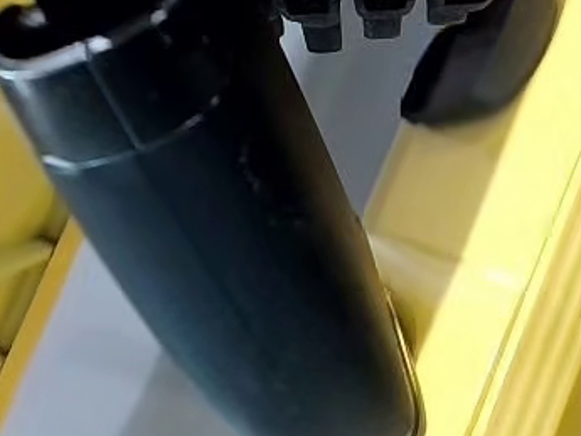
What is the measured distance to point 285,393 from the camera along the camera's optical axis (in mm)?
80

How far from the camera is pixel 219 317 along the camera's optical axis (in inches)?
2.72

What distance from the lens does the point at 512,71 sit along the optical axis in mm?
386

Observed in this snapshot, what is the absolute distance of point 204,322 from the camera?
0.228 feet

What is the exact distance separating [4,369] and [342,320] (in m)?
0.594

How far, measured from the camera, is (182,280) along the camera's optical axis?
66mm

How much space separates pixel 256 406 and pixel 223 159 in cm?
4.1

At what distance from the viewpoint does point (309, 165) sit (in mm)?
67

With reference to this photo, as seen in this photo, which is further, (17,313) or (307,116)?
(17,313)

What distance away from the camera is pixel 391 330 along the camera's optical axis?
0.092 m

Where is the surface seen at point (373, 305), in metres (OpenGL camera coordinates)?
(0.014, -0.014, -0.083)

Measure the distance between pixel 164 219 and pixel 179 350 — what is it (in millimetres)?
23

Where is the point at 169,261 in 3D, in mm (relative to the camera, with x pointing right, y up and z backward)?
(-15, -5, -65)

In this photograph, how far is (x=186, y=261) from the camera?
0.212 ft

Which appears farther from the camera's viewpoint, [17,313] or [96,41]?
[17,313]

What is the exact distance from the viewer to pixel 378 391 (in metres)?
0.090

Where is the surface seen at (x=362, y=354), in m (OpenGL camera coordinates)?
(0.012, -0.022, -0.084)

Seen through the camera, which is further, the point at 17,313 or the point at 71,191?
the point at 17,313

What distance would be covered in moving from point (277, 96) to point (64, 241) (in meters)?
0.573
